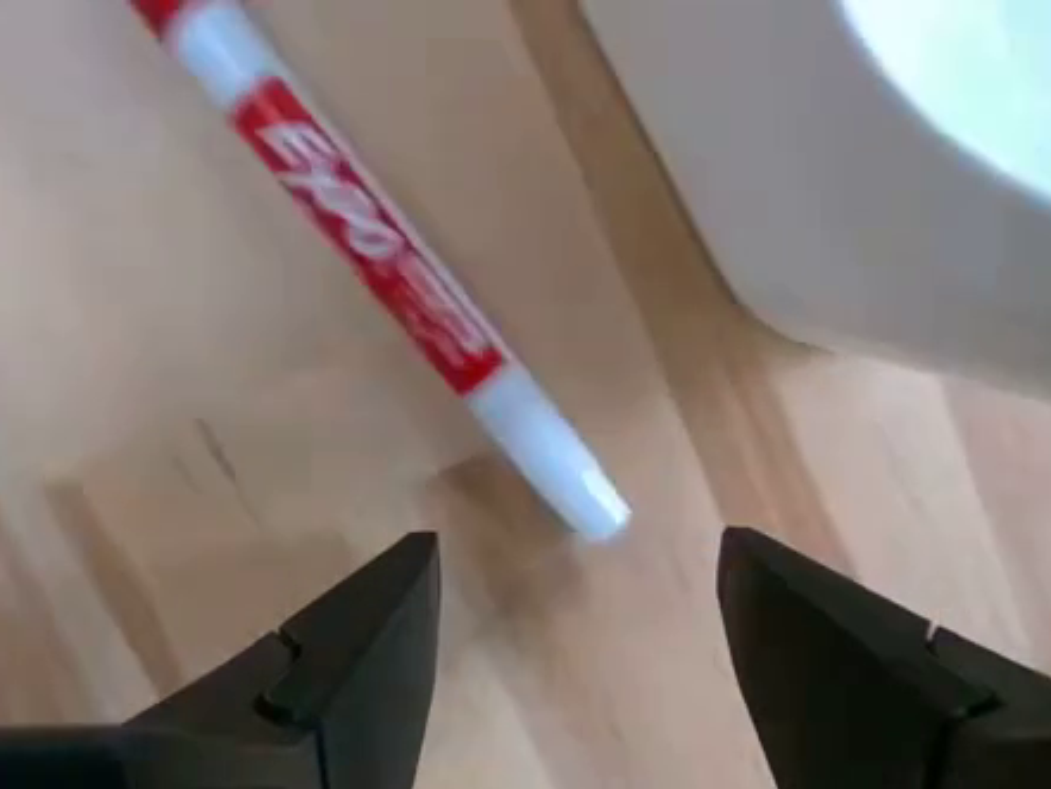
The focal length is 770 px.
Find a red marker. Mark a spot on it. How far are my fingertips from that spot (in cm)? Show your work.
Where the fingertips would meet: pixel (590, 559), depth ≈ 10.9 cm
Red marker: pixel (364, 245), depth ≈ 10.9 cm
Forward = object depth − fingertip depth = 10.9 − 10.9 = 0.0 cm
Right of the fingertips ≈ -3.2 cm
Down from the fingertips ≈ -4.4 cm
Total distance = √(forward² + right² + down²) = √(0.0² + (-3.2)² + (-4.4)²) = 5.4 cm
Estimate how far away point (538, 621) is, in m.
0.125
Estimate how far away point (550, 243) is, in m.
0.119
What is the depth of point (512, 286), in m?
0.118
